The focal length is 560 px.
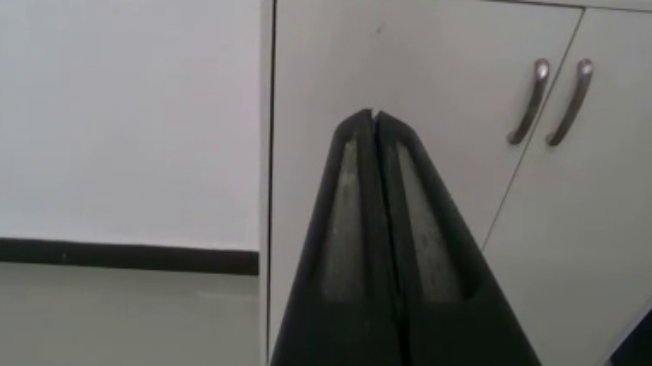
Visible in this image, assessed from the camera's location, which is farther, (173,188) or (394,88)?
(173,188)

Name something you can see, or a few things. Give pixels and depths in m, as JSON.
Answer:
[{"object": "handles", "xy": [538, 101], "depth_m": 0.547}]

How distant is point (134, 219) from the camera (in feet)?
3.71

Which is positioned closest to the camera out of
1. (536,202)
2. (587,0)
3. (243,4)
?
(587,0)

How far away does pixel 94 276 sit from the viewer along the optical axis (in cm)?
120.2

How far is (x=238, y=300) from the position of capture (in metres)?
1.20

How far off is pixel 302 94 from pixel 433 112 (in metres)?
0.14

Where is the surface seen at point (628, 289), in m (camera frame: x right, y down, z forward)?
(0.428, 0.151, 0.795)

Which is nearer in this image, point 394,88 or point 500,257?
point 394,88

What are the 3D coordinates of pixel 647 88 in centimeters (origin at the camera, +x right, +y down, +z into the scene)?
(32.2, -9.6, 55.3)

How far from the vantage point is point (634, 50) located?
0.52 meters

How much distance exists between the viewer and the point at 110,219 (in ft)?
3.71

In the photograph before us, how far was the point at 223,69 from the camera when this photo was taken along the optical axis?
2.907 feet

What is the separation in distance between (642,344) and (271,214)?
0.86m

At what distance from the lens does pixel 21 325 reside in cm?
112.5

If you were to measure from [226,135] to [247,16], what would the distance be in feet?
0.81

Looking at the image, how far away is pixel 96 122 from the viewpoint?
95.7 cm

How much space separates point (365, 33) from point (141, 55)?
0.50 m
